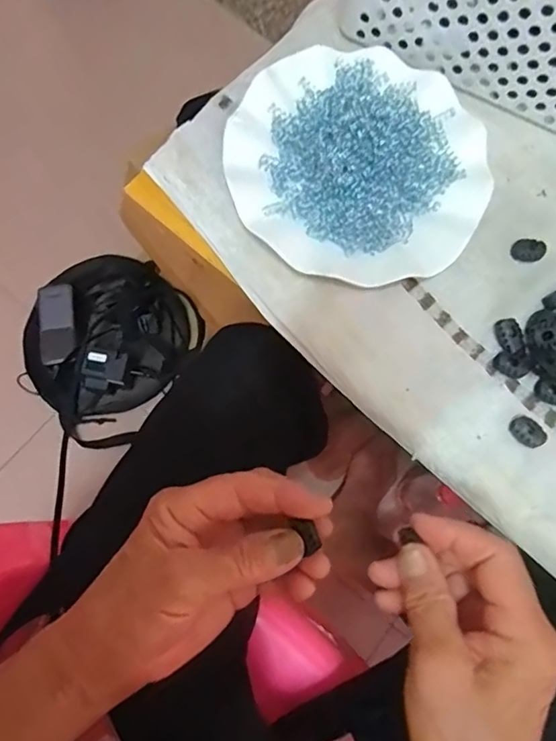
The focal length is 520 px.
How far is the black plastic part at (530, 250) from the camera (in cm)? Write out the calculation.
Endpoints: (510, 249), (546, 251)
True span ≈ 2.6 cm
Span in pixels = √((546 − 510)² + (251 − 249)²) = 36 px
Depth = focal length × true span ÷ span in pixels = 520 × 2.6 ÷ 36 = 37.6 cm
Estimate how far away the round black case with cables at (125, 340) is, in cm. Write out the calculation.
Endpoints: (172, 285), (65, 433)
True span ≈ 28.4 cm
Span in pixels = √((172 − 65)² + (433 − 285)²) = 183 px
Depth = focal length × true span ÷ span in pixels = 520 × 28.4 ÷ 183 = 80.7 cm
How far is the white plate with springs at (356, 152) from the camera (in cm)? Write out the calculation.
Endpoints: (223, 174), (491, 174)
True span ≈ 18.4 cm
Span in pixels = 491 − 223 = 268 px
Depth = focal length × true span ÷ span in pixels = 520 × 18.4 ÷ 268 = 35.7 cm
